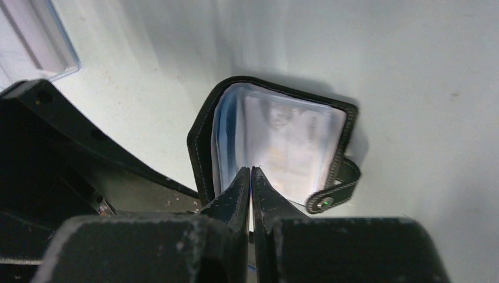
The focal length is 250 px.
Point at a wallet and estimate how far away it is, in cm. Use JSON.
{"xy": [276, 127], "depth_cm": 17.7}
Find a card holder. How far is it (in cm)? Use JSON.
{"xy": [335, 194], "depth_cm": 17.1}
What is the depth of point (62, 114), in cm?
14.1
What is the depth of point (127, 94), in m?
0.257
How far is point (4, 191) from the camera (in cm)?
12.5
